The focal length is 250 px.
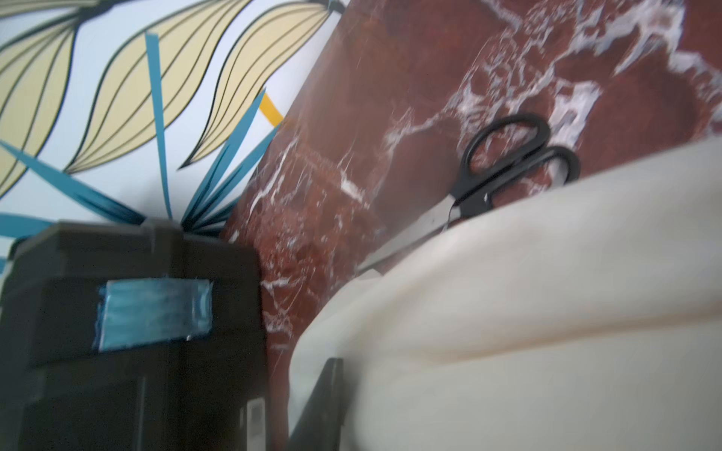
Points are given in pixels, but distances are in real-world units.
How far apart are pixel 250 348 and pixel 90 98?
0.890 feet

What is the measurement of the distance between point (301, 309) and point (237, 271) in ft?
0.276

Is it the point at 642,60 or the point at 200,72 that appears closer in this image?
the point at 642,60

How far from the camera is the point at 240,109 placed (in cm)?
31.3

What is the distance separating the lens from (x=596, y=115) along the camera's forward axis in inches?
5.98

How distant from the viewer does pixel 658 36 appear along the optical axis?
0.142m

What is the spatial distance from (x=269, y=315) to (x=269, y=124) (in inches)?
9.14

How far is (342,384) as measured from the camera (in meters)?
0.089

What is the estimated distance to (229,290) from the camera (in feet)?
0.871

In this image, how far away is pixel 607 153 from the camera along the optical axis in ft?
0.479

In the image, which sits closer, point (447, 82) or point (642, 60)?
point (642, 60)

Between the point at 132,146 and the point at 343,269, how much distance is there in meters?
0.262

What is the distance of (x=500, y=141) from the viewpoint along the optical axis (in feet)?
0.590

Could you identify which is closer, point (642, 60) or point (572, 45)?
point (642, 60)

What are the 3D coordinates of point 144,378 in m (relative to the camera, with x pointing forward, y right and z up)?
(0.187, -0.160, -0.107)

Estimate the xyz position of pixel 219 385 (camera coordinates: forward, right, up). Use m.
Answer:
(0.229, -0.127, -0.137)

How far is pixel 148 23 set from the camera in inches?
9.06
